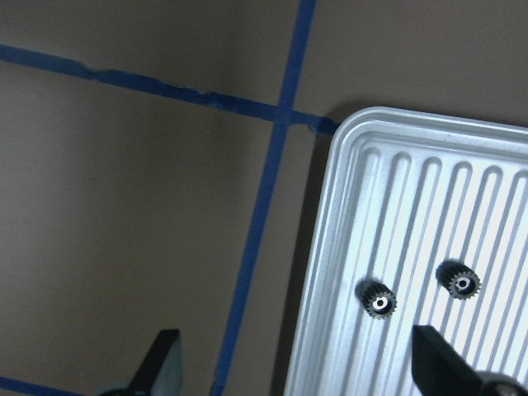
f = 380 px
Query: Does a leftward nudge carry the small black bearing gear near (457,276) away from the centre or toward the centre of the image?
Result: Toward the centre.
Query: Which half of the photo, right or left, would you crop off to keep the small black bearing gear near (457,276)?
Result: Left.
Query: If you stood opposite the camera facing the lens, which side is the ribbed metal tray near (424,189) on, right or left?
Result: Left.
